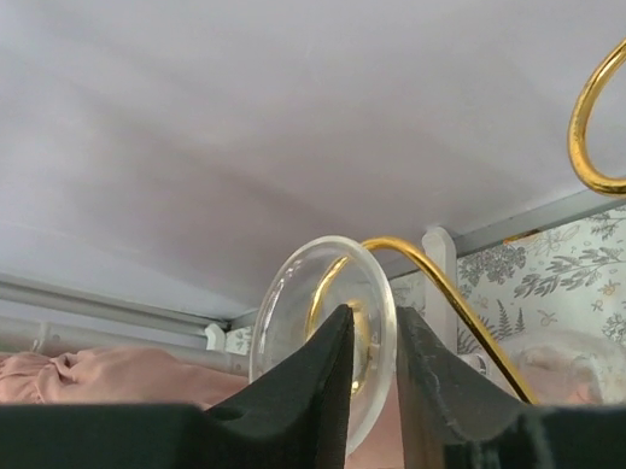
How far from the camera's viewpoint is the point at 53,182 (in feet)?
1.72

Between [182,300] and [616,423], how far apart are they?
839 mm

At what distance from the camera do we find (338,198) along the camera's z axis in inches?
20.57

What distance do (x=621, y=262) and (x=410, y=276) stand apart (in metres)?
0.25

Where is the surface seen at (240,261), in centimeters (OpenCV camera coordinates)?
(-8.9, 3.4, 67.6)

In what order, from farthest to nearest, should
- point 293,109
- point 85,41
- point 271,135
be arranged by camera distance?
point 271,135
point 293,109
point 85,41

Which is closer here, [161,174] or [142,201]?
[161,174]

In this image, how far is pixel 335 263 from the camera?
0.16 meters

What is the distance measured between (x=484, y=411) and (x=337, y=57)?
1.036 ft

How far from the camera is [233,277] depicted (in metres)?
0.73

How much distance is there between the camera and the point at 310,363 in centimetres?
10.0

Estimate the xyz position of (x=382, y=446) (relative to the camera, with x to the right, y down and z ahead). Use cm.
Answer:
(3.6, 10.8, 25.8)

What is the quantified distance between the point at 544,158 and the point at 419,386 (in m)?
0.41

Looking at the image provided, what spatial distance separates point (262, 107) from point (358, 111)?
0.239 feet

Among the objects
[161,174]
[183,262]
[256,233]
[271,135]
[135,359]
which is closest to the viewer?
[135,359]

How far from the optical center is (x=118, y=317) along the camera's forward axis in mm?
860

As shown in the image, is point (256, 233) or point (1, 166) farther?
point (256, 233)

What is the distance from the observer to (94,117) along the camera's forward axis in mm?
431

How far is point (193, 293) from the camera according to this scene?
0.80 meters

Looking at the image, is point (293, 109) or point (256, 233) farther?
point (256, 233)

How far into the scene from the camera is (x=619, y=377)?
0.36 meters

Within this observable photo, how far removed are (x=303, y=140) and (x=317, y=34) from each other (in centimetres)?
11.5

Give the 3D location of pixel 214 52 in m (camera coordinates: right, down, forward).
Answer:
(-0.064, -0.120, 0.359)
